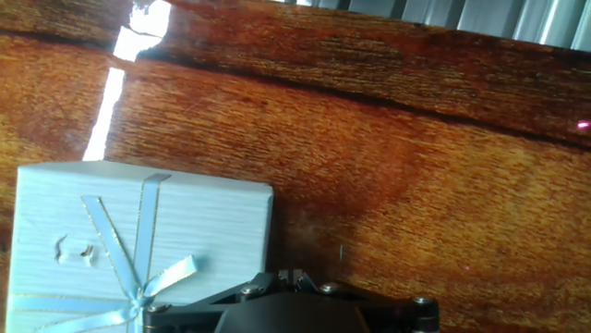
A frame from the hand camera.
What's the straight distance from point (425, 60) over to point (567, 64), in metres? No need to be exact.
Just about 0.10 m.
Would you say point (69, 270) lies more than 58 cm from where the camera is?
no
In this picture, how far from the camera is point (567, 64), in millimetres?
Looks like 291 mm.
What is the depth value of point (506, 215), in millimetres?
Roughly 301 mm.
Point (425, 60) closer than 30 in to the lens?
yes
